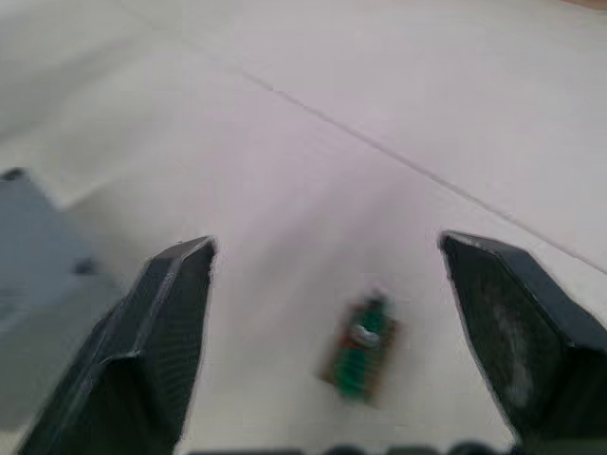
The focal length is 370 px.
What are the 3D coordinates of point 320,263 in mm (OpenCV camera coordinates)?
(8, 20, 193)

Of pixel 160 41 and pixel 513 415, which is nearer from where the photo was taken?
pixel 513 415

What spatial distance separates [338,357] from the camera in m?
0.16

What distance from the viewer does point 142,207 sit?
217 mm

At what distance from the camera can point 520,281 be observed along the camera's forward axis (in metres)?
0.07

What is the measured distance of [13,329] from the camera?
12.2cm

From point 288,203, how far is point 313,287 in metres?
0.06

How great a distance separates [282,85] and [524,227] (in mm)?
196

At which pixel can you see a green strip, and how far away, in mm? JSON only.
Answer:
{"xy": [360, 358], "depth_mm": 153}

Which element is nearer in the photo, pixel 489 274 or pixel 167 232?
pixel 489 274

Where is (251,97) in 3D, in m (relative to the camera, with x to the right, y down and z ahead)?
(-0.040, -0.097, 0.281)

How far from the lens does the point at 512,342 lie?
0.07m

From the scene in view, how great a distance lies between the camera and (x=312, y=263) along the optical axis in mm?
193

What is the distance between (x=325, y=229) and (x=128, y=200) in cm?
11.9

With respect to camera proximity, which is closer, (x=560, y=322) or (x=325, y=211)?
(x=560, y=322)

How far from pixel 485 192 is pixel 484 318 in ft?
0.53

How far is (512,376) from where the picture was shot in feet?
0.22

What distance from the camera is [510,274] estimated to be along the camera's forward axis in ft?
0.23
